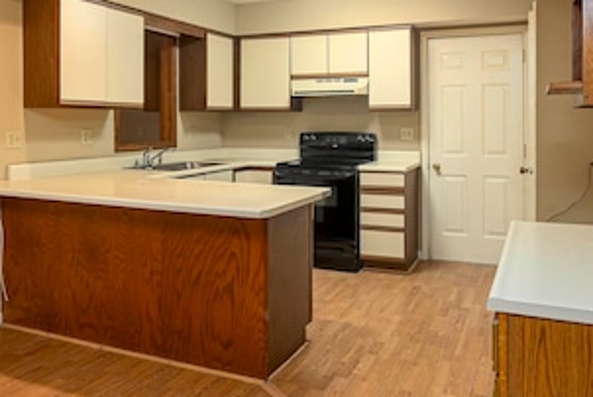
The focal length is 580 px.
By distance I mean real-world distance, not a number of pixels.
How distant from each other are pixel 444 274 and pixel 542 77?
179 cm

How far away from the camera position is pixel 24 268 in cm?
342

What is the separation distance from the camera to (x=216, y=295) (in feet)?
9.37

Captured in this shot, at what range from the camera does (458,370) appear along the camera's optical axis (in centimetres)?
293

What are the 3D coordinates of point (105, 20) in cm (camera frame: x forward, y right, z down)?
(370, -127, -119)

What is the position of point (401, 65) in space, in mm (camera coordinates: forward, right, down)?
(4648, 863, -1102)

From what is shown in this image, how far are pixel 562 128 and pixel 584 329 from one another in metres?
2.34

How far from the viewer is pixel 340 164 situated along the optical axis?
5030mm

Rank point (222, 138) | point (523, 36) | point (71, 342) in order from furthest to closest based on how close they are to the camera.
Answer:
point (222, 138), point (523, 36), point (71, 342)

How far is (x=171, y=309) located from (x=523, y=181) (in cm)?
311

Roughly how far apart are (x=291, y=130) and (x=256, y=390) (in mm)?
3145

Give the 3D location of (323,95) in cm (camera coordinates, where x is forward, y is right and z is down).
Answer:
(503, 23, -93)

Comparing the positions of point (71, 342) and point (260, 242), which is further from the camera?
point (71, 342)

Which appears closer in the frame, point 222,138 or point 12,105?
point 12,105

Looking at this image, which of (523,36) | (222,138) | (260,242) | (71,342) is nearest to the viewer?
(260,242)

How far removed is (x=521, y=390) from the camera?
1.58 meters

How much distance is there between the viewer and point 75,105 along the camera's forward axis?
3.54 meters

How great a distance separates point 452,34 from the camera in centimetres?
480

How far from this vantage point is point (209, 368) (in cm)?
293

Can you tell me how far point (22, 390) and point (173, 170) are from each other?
7.35ft

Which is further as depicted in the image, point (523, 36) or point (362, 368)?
point (523, 36)

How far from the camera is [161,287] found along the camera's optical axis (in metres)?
2.99

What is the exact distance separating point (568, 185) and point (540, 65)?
2.47 feet
